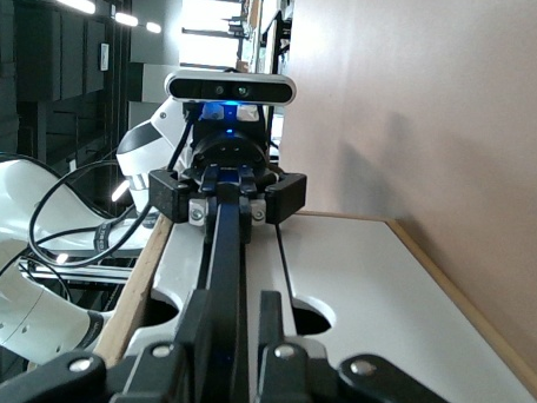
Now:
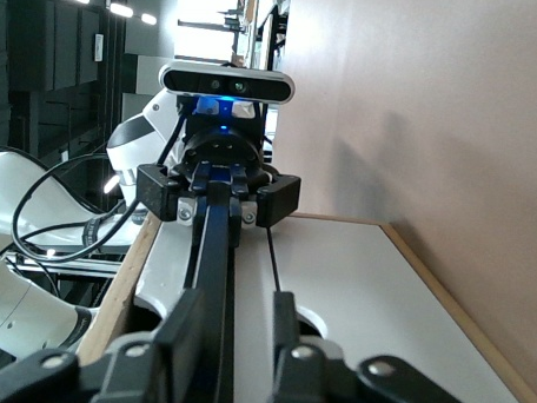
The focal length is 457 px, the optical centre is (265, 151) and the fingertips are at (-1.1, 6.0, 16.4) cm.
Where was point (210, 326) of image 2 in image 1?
[224, 321]
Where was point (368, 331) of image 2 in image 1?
[374, 322]
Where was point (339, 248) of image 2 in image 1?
[346, 243]
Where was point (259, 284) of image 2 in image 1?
[270, 279]
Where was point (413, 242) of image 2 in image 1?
[418, 236]
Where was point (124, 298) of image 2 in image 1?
[142, 291]
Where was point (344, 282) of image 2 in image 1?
[351, 275]
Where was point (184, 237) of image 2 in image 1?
[196, 236]
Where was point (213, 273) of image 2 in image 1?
[226, 269]
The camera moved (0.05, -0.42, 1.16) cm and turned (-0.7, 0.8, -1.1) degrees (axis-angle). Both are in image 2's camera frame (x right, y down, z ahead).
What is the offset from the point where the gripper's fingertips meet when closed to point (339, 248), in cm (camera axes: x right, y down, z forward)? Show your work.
Same point in image 1: (346, 243)
Lens distortion: small, but there's too little parallax to triangulate reliably
Estimated depth ≈ 33.4 cm
Right of the camera = (x - centre x) · depth / focal length = (339 - 265) · 33.4 / 457 = 5.4 cm
Down from the camera = (y - centre y) · depth / focal length = (248 - 151) · 33.4 / 457 = 7.1 cm
From the fingertips = (right, down, depth) - fingertips = (5.4, 7.1, 33.4) - (-1.1, 6.0, 16.4) = (6.5, 1.1, 17.0) cm
Would the fingertips close on that exact spot? no
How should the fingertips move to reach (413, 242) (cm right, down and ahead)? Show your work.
Same point in image 1: (418, 236)
Lens distortion: small
Corrected for the turn = (418, 236) rotated by (0.7, -0.8, 1.1) degrees = (409, 233)
Disparity in y = 233 - 242 = -9 px, too small to triangulate
Estimated depth ≈ 35.3 cm
Right of the camera = (x - centre x) · depth / focal length = (413 - 265) · 35.3 / 457 = 11.4 cm
Down from the camera = (y - centre y) · depth / focal length = (242 - 151) · 35.3 / 457 = 7.0 cm
From the fingertips = (right, down, depth) - fingertips = (11.4, 7.0, 35.3) - (-1.1, 6.0, 16.4) = (12.5, 1.0, 18.9) cm
Would the fingertips close on that exact spot? no
